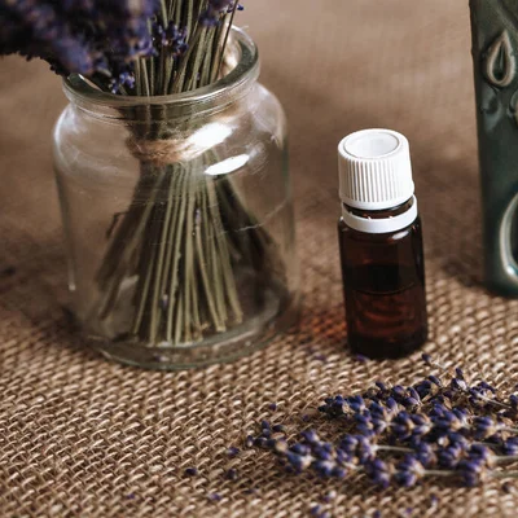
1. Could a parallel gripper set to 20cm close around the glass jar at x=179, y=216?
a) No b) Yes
b
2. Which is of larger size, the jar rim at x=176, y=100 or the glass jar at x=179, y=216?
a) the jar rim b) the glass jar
b
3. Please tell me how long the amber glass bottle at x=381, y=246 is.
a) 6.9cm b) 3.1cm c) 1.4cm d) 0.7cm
a
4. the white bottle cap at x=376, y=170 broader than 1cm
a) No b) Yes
b
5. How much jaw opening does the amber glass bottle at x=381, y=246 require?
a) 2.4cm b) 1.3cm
a
